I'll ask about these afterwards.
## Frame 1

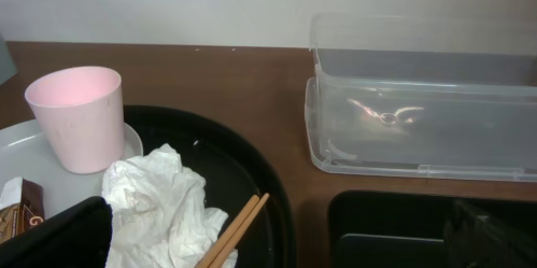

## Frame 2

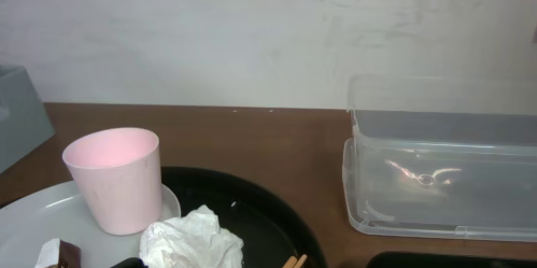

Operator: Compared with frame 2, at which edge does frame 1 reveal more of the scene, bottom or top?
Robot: Bottom
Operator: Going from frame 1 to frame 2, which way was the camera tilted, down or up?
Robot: Up
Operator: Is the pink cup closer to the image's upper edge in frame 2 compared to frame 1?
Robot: No
